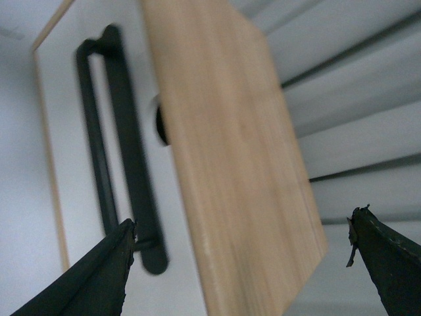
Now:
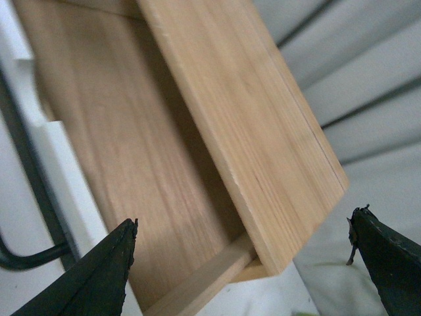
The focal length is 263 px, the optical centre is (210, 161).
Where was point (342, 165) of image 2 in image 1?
[323, 225]
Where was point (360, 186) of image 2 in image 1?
[338, 250]
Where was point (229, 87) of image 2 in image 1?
[222, 129]
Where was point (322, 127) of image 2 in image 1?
[311, 180]
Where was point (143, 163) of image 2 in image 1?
hidden
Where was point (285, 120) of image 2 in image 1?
[275, 172]
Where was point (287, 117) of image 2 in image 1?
[278, 168]
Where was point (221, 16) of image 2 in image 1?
[230, 47]
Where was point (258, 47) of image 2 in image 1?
[263, 86]
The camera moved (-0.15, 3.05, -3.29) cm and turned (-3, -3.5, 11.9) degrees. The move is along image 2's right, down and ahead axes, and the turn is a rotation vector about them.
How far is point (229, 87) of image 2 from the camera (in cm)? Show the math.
Match in image 1: (222, 129)
Lens distortion: small
Without the rotation = (222, 129) rotated by (3, 3.5, -11.9) degrees = (230, 111)
Disparity in y = 111 - 87 = 24 px
Pixels from centre = 111 - 161 = -50 px
Depth = (focal length * move down - pixels from centre * move ahead) / disparity = (263 * 3.05 - (-50) * (-3.29)) / 24 = (802.15 - 164.5) / 24 = 637.65 / 24 = 26.6 cm
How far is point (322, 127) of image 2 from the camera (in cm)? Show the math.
Match in image 1: (311, 180)
Lens distortion: small
Without the rotation = (311, 180) rotated by (3, 3.5, -11.9) degrees = (330, 143)
Disparity in y = 143 - 127 = 16 px
Pixels from centre = 143 - 161 = -18 px
Depth = (focal length * move down - pixels from centre * move ahead) / disparity = (263 * 3.05 - (-18) * (-3.29)) / 16 = (802.15 - 59.22) / 16 = 742.93 / 16 = 46.4 cm
